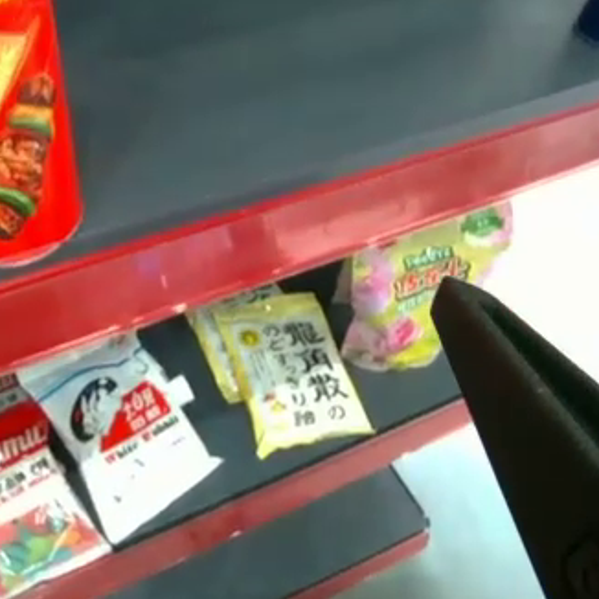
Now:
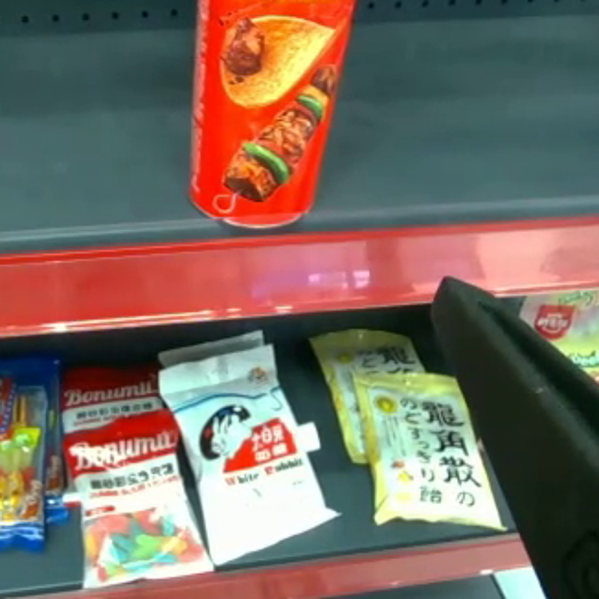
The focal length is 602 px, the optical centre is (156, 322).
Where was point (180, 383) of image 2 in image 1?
[39, 368]
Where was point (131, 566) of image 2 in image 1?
[27, 573]
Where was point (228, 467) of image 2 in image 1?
[105, 445]
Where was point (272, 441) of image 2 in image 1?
[144, 406]
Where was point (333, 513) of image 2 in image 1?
[217, 460]
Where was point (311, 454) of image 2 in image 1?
[186, 407]
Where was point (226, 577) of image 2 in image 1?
[127, 554]
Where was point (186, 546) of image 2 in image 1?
[79, 536]
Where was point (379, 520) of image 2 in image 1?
[262, 455]
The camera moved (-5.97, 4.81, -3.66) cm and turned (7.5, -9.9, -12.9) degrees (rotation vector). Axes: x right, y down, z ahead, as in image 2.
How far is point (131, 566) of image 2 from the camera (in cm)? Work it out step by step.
In image 1: (27, 573)
Lens distortion: small
Corrected for the turn = (27, 573) rotated by (-7.5, 9.9, 12.9) degrees = (65, 636)
Parallax in y = 636 − 566 = 70 px
Pixels from centre = 636 − 322 = 314 px
Depth = (focal length × move down − pixels from centre × move ahead) / parallax = (602 × 4.81 − 314 × (-3.66)) / 70 = (2895.62 − (-1149.24)) / 70 = 4044.86 / 70 = 57.8 cm
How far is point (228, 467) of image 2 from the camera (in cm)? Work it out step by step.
In image 1: (105, 445)
Lens distortion: small
Corrected for the turn = (105, 445) rotated by (-7.5, 9.9, 12.9) degrees = (172, 525)
Parallax in y = 525 − 467 = 58 px
Pixels from centre = 525 − 322 = 203 px
Depth = (focal length × move down − pixels from centre × move ahead) / parallax = (602 × 4.81 − 203 × (-3.66)) / 58 = (2895.62 − (-742.98)) / 58 = 3638.6 / 58 = 62.7 cm
